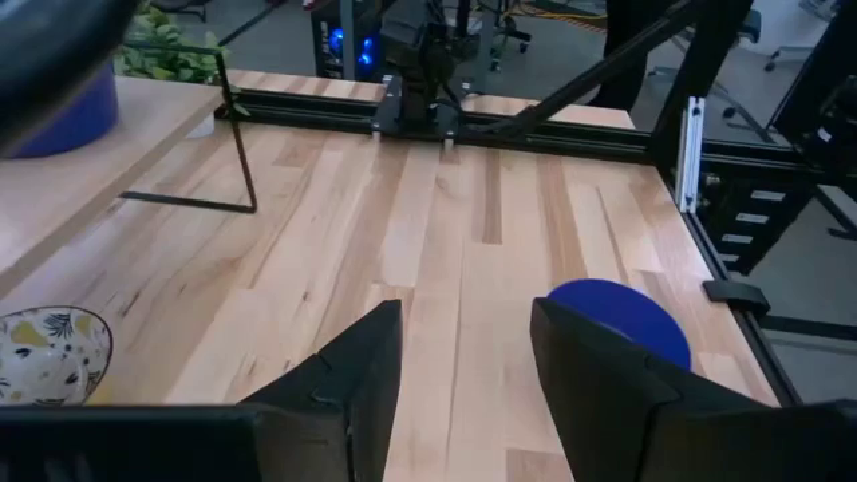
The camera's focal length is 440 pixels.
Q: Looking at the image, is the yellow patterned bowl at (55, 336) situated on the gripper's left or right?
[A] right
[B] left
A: [B]
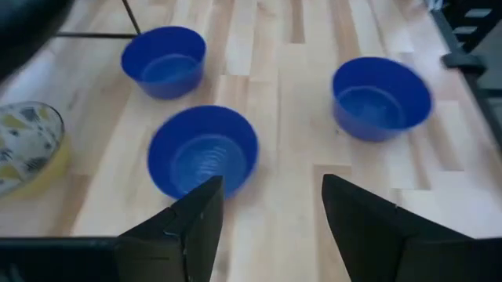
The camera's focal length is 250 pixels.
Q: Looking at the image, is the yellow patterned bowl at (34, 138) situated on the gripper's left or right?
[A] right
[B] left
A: [B]
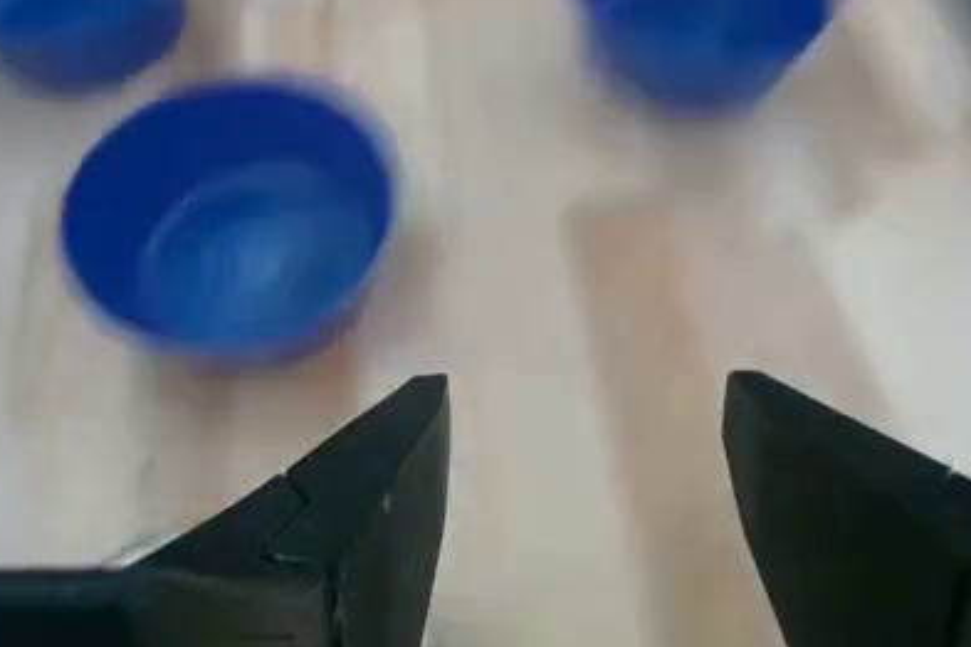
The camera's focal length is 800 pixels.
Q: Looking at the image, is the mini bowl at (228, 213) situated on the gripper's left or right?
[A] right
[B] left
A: [B]
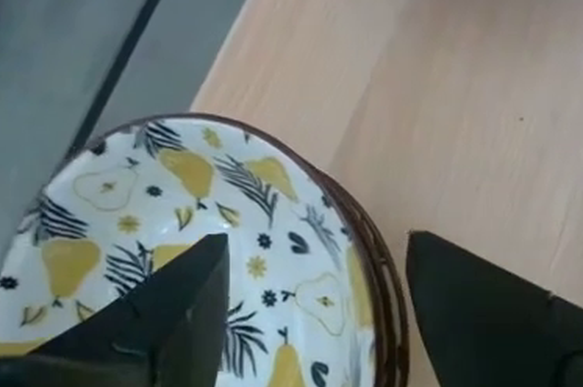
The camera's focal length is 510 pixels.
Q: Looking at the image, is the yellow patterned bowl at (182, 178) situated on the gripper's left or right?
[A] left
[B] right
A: [A]
